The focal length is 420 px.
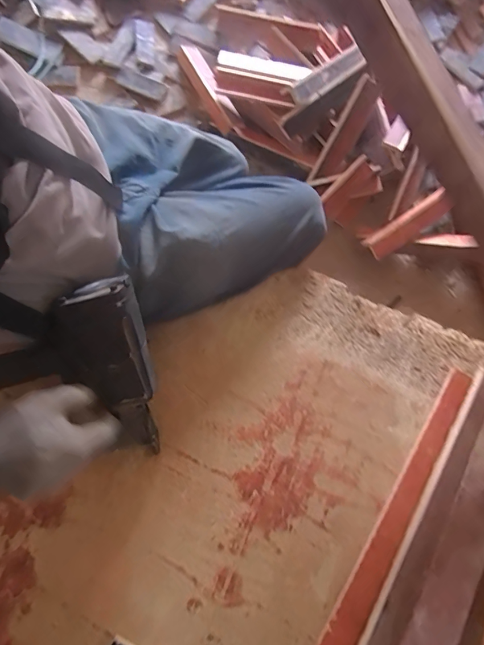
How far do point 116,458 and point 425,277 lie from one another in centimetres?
112.3

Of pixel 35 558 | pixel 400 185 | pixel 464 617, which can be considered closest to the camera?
pixel 464 617

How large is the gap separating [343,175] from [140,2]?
1.010 meters

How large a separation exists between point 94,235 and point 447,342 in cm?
51.7

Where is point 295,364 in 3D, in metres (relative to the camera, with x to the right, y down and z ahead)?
(0.078, 0.062, 0.607)

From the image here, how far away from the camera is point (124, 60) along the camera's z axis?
144.5 centimetres

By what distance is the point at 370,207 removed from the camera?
54.14 inches

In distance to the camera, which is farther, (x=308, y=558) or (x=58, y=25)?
(x=58, y=25)

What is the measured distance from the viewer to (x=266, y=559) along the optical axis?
547 millimetres

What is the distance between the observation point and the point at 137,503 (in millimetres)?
563

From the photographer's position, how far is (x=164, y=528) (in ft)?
1.825

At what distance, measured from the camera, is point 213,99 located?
1361 mm

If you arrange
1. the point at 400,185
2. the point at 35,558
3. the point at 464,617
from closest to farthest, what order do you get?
the point at 464,617 → the point at 35,558 → the point at 400,185

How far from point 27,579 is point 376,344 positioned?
1.872ft

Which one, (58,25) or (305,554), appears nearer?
(305,554)

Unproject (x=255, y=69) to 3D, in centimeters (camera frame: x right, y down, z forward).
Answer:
(4.2, -80.2, 132.4)

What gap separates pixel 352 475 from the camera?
0.572m

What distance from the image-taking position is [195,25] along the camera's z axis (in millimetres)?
1469

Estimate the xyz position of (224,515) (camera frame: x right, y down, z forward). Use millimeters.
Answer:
(-24, 259, 561)

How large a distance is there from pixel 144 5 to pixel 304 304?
1.465m

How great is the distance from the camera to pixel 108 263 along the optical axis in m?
0.509

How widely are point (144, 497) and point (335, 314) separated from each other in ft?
1.226

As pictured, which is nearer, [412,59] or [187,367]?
[412,59]
